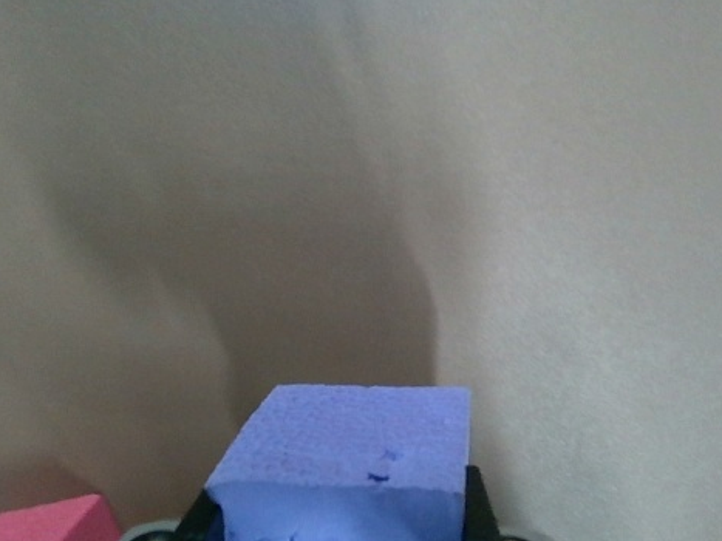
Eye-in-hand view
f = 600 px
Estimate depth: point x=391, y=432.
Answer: 5.7 inches.
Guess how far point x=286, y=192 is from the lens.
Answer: 8.0 inches.
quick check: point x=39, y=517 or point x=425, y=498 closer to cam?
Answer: Point x=425, y=498.
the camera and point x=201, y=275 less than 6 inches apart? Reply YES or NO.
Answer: NO.
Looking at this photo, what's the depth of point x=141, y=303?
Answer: 8.5 inches.
